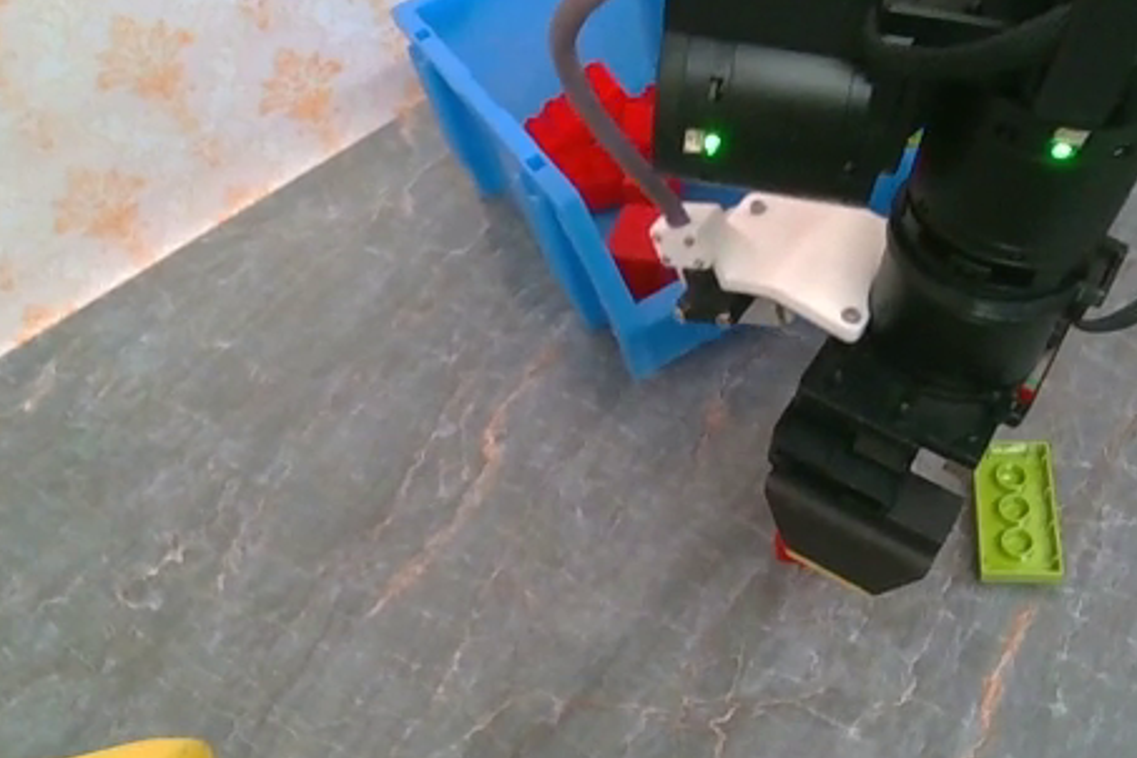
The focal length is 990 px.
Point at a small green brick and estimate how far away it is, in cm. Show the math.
Position in the image: (1017, 495)
Opposite edges: (978, 516), (1058, 510)
Apparent size = √((1058 - 978)² + (516 - 510)²) = 80 px
True size ≈ 3.3 cm
Distance = focal length × true size / apparent size = 990 × 3.3 / 80 = 40.8 cm
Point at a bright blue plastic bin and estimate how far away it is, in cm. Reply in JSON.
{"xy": [475, 31], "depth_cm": 55.2}
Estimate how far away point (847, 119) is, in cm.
23.6
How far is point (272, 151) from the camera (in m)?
0.650
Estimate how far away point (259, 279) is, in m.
0.593
